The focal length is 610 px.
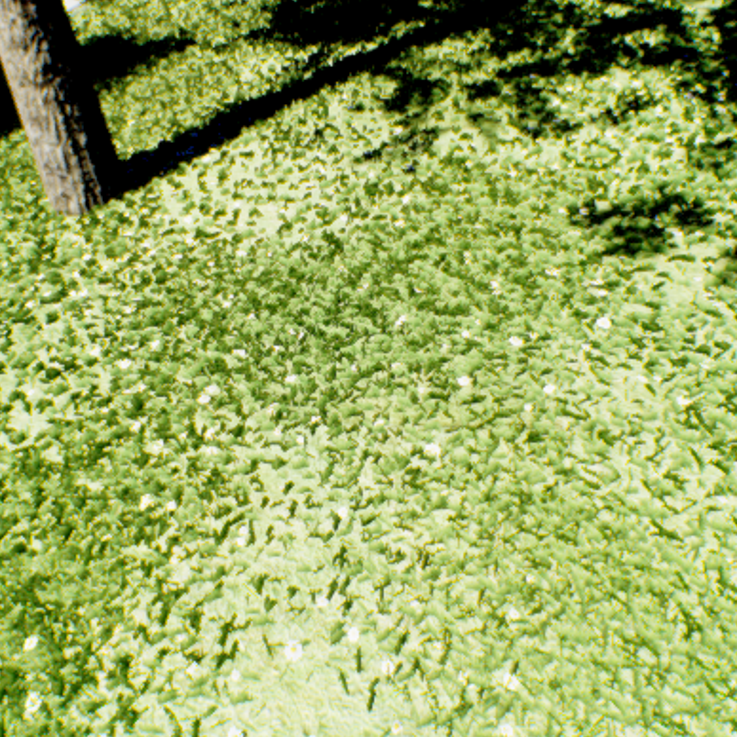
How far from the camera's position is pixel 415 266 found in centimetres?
492

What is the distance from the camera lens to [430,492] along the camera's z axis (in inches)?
140

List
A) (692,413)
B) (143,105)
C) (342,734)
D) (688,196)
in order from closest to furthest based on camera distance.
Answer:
(342,734) → (692,413) → (688,196) → (143,105)

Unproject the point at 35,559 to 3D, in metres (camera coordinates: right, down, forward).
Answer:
(-1.96, 1.11, 3.50)

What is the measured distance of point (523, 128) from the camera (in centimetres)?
630

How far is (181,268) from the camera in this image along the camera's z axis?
5.30 m

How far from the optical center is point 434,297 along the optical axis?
468 centimetres

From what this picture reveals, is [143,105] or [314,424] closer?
[314,424]

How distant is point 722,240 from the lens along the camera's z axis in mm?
4947

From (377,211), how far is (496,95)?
101 inches

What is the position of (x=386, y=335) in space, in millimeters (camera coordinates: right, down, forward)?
(115, -253, 4394)

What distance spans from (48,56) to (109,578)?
4528mm

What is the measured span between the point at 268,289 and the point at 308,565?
2.36 meters

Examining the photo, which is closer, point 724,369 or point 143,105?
point 724,369

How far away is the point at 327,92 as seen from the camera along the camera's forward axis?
296 inches

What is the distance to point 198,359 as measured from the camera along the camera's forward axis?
14.6 ft

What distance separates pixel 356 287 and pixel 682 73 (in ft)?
16.0

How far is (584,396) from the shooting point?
13.1 ft

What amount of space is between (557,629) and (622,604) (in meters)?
0.35

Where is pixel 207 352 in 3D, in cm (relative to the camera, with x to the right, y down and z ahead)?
(-124, -13, 456)

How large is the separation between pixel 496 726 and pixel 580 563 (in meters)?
0.88

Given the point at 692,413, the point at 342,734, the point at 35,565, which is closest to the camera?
the point at 342,734

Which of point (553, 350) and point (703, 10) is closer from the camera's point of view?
point (553, 350)
